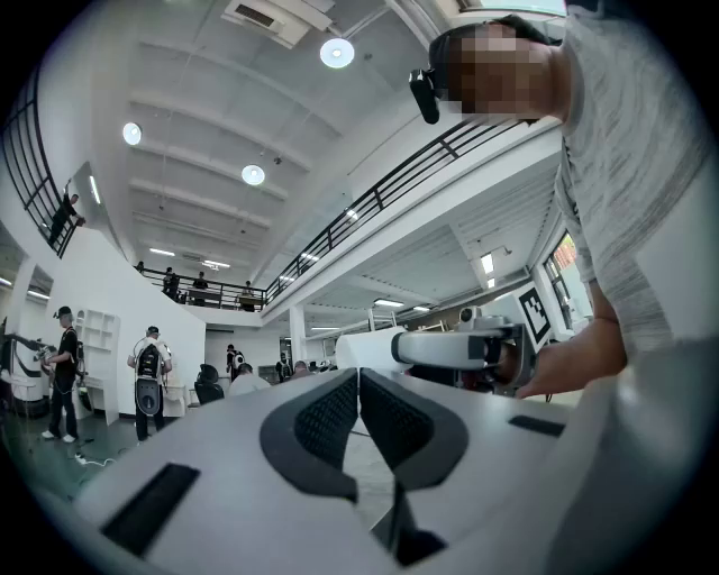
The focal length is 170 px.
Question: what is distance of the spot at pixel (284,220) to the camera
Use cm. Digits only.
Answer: 490

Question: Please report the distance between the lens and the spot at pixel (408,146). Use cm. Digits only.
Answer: 243

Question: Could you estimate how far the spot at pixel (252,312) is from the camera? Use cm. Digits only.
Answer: 497

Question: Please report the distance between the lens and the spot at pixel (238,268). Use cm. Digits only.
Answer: 714

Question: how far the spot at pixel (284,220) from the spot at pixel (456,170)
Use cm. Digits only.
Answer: 486

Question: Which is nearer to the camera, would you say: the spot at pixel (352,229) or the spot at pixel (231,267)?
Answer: spot at pixel (352,229)

